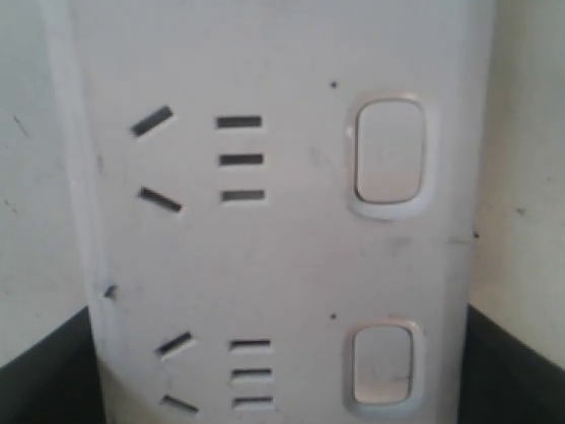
How far does the camera sit from the spot at (x=94, y=150)?
about 7.2 centimetres
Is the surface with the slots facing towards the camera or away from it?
The surface with the slots is facing towards the camera.
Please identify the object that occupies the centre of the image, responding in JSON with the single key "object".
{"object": "power strip"}
Along the viewing direction, how far away is the spot at (x=269, y=177)?
about 7.4 centimetres
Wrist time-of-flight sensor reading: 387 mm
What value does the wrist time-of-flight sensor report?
The wrist time-of-flight sensor reports 387 mm.
What's the distance from my viewpoint to the strip at (x=286, y=260)?
about 7.8 centimetres
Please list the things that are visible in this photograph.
The photograph shows a white power strip with slotted sockets and two rounded rectangular switches, a pale surface behind it, and dark gripper fingers at the lower corners.
How far away does the spot at (x=28, y=378) sit from the point where this was shot?
about 7.5 centimetres
